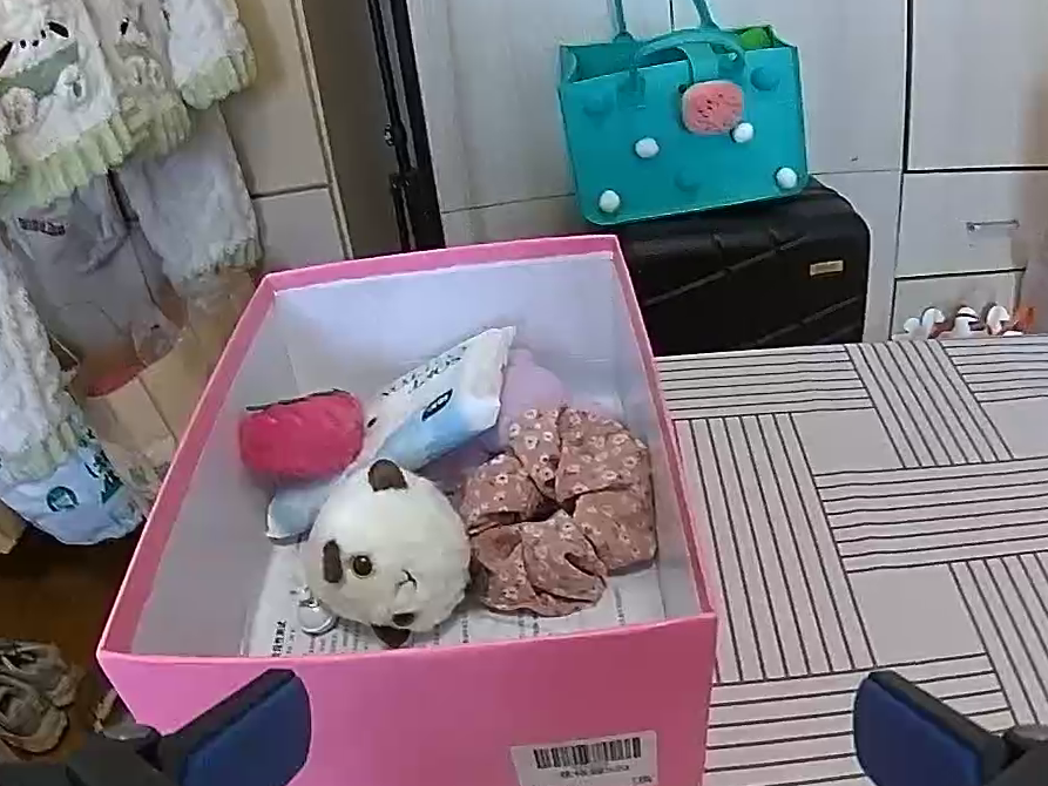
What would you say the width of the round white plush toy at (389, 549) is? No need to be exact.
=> 7 cm
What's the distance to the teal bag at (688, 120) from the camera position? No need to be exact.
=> 96 cm
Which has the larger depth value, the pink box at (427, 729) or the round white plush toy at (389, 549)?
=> the round white plush toy
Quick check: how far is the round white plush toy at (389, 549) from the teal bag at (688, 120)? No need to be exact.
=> 78 cm
